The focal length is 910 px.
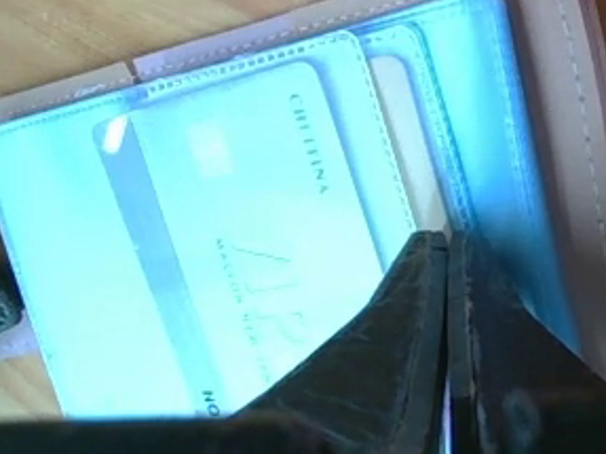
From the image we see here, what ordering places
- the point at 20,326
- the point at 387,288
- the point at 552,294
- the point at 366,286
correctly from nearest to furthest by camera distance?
the point at 387,288 < the point at 552,294 < the point at 366,286 < the point at 20,326

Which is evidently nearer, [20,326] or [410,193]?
[410,193]

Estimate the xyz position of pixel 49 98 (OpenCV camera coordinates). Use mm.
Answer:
(-56, -29, 213)

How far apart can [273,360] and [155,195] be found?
0.041m

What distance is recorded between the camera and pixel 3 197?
21.7 cm

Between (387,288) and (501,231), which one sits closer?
(387,288)

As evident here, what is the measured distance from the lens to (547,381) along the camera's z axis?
0.279 ft

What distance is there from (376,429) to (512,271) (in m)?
0.075

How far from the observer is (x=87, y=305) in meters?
0.213

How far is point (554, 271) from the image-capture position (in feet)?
0.461

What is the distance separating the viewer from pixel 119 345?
8.33 inches

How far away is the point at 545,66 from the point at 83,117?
10.3cm

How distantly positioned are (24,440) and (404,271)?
91mm

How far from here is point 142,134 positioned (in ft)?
0.610

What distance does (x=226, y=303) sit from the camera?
18.6 centimetres

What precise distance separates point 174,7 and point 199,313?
0.062 meters

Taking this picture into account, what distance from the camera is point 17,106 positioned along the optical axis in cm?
22.2

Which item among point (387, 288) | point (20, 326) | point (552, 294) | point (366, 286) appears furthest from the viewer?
point (20, 326)

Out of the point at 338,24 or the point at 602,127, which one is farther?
the point at 338,24

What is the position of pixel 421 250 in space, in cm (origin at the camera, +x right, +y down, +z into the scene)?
(1.8, 0.3, 13.2)

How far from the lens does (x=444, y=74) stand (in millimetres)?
141

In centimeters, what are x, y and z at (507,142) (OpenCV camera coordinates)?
(3.2, -1.3, 13.7)
